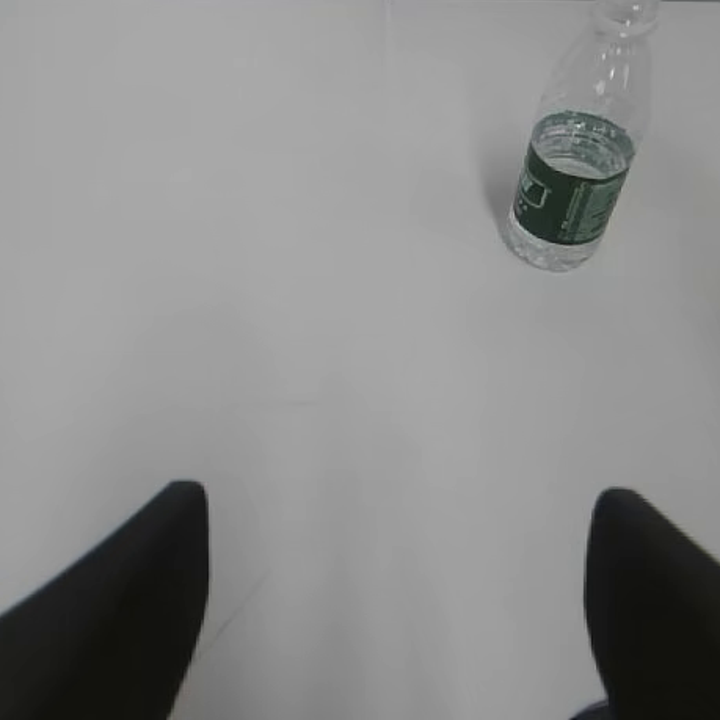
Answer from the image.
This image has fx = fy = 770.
Prompt: Can you tell how far the bottle seen at (x=592, y=116) is from the camera in inches? Spell it out.
Response: sixteen inches

Prompt: In tool terms, how much left/right and up/down until the tool tip points at the bottle seen at (x=592, y=116) in inches? Spell it out.
Response: right by four inches, then up by one inch

